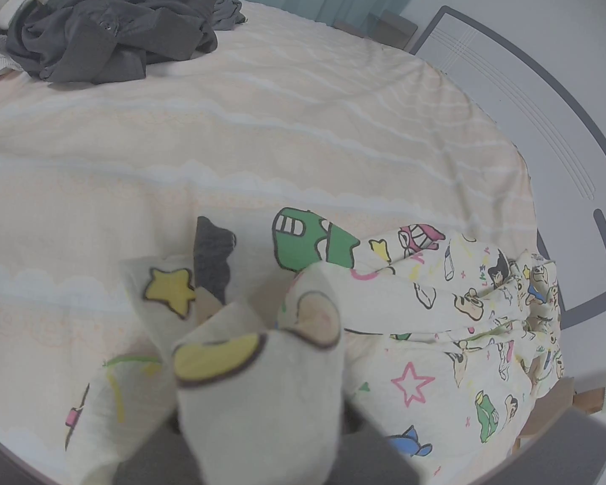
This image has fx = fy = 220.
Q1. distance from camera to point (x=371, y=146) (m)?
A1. about 0.234 m

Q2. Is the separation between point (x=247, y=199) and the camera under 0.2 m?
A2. yes

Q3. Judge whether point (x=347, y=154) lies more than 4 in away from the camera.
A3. yes

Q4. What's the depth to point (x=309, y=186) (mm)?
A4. about 159 mm

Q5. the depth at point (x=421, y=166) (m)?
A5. about 0.273 m

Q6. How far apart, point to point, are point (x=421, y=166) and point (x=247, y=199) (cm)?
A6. about 25.4 cm

